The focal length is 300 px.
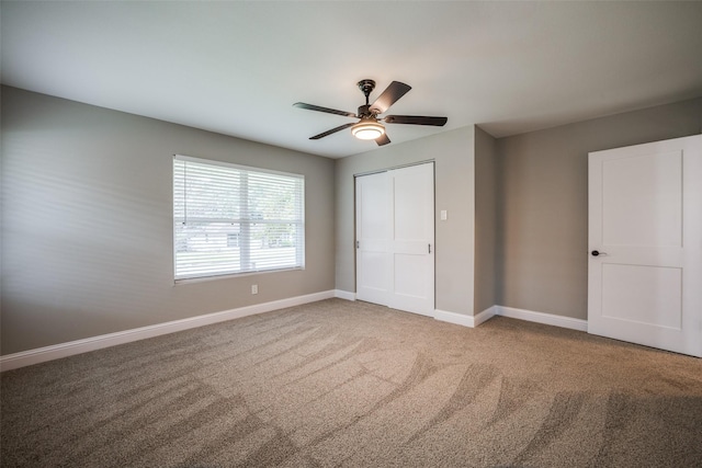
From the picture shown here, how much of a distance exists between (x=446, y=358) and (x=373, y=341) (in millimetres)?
784

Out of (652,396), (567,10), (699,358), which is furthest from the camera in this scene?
(699,358)

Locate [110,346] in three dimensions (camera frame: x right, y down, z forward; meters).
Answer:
(-2.48, 1.16, 3.10)

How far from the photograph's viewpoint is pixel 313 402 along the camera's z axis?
6.89 ft

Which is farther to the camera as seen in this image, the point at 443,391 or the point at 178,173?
the point at 178,173

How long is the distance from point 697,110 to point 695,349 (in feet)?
7.51

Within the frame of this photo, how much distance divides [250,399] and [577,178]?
4.13 meters

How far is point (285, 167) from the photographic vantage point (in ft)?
15.3

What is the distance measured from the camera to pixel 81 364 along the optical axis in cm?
272

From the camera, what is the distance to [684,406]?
2.02m

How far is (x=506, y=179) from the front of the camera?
13.5 ft

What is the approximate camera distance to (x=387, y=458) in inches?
62.4

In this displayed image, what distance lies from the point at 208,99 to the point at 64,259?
207 centimetres

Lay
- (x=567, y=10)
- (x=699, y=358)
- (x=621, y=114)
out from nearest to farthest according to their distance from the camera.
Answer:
(x=567, y=10)
(x=699, y=358)
(x=621, y=114)

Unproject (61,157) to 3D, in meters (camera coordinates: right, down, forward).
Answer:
(-2.76, -0.73, 2.88)

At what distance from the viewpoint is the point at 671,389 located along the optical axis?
7.29ft

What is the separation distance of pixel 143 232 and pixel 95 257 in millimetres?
472

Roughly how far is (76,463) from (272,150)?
3829 mm

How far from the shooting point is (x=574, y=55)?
2217 mm

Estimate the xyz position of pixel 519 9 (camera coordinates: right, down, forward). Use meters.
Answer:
(0.99, -1.32, 1.77)

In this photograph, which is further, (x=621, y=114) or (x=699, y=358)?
(x=621, y=114)

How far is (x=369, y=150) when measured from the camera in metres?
4.76

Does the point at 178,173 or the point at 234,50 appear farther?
the point at 178,173
